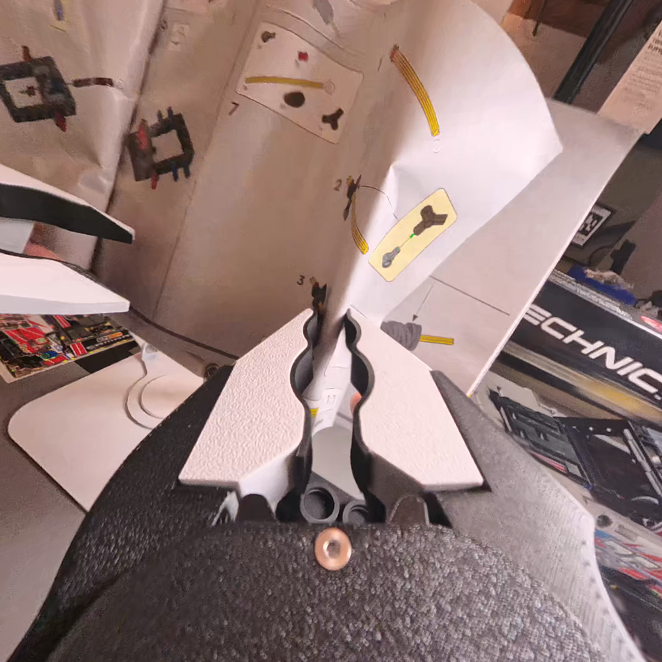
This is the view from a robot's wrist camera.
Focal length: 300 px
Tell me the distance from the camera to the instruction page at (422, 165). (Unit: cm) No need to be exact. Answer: 12 centimetres.
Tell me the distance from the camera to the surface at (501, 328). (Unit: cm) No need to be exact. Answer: 15 centimetres.
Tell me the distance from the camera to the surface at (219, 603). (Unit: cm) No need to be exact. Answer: 4 centimetres.
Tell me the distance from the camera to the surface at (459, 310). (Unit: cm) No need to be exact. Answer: 15 centimetres.
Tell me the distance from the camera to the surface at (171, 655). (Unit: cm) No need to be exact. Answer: 4 centimetres.
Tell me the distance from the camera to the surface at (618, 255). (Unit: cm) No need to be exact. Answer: 260 centimetres.
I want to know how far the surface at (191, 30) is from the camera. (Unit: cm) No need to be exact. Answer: 17 centimetres.
